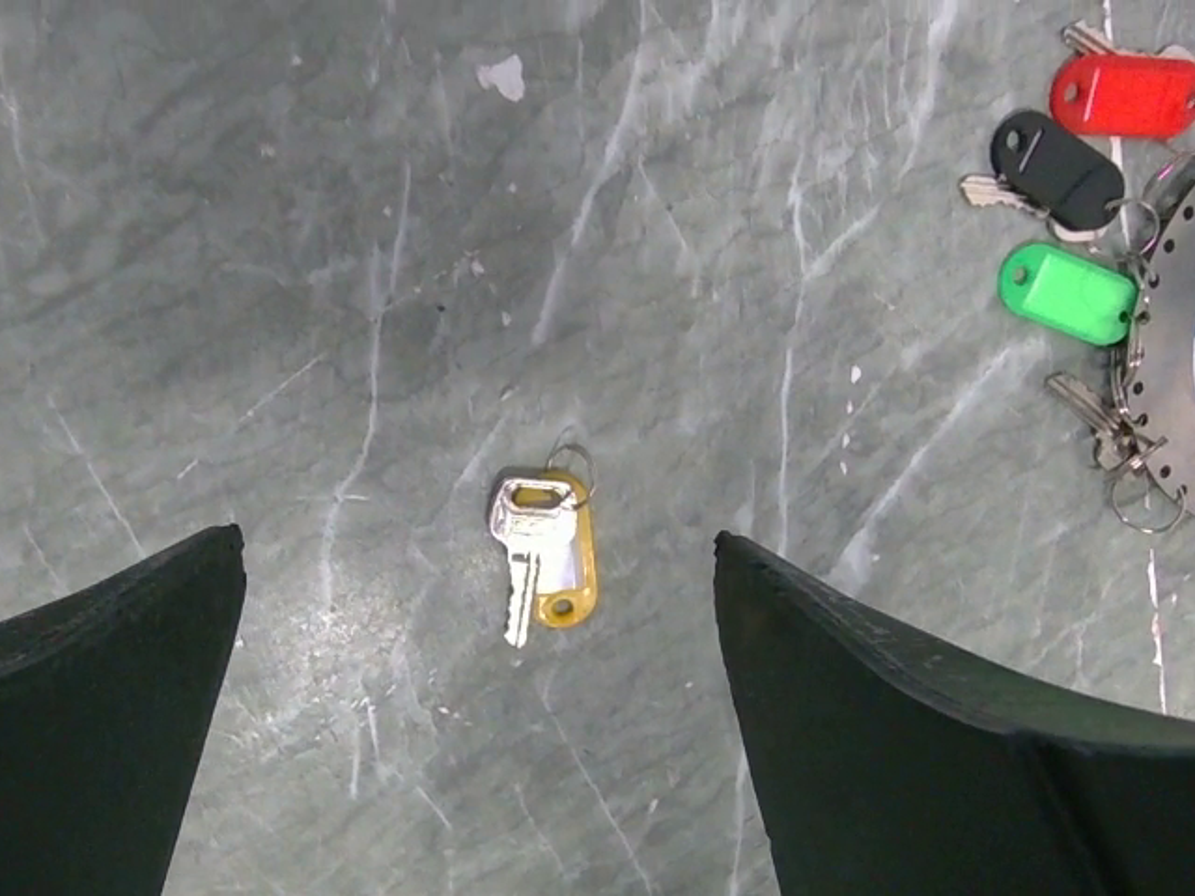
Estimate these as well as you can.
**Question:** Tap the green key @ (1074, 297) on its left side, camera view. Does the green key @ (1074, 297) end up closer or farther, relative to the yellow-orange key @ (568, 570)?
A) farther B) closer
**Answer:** A

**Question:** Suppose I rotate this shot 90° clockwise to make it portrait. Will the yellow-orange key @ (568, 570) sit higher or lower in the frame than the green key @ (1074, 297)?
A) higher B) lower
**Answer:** A

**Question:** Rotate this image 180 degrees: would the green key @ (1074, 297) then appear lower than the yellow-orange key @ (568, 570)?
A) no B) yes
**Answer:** B

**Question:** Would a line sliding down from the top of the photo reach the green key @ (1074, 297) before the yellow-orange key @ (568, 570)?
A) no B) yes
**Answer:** B

